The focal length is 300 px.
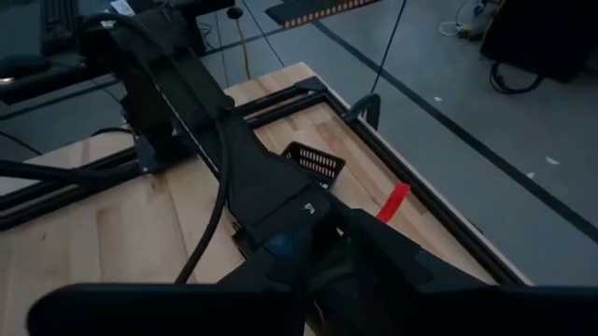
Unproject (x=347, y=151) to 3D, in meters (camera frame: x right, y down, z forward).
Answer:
(0.091, -0.035, 0.617)

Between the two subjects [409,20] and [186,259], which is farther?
[409,20]

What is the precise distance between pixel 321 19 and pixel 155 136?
271.3 cm

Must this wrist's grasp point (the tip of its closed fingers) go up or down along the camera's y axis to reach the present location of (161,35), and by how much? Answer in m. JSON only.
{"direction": "up", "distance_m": 0.129}

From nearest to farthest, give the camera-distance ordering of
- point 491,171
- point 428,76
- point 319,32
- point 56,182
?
point 56,182, point 491,171, point 428,76, point 319,32

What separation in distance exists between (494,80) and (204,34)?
7.771 ft

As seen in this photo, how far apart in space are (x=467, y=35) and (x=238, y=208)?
285.4 cm

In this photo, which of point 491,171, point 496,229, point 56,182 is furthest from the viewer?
point 491,171

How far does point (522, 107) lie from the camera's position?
188.2 cm

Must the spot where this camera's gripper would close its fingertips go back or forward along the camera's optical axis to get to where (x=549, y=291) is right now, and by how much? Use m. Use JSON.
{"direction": "back", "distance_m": 0.074}

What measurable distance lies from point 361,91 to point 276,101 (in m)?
1.521

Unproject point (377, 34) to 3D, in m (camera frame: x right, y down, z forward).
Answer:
(0.656, -1.166, 2.624)

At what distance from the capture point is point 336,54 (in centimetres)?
245.0

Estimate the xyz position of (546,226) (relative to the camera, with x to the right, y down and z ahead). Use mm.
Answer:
(1113, 263, 1375)

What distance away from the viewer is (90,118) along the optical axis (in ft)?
6.927

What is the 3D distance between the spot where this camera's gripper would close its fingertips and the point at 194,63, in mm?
206

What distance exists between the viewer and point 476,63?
2.234m

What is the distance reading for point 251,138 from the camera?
241mm

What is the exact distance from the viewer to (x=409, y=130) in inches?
72.36

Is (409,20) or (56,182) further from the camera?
(409,20)

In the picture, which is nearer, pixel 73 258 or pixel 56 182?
pixel 73 258

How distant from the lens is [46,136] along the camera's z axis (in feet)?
6.585

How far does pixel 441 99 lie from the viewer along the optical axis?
2.000 metres

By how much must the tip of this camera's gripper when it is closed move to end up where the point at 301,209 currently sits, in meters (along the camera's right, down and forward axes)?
(-0.011, 0.012, 0.116)

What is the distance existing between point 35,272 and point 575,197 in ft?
6.567

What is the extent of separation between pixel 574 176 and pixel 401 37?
1.634m

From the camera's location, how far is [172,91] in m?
0.241
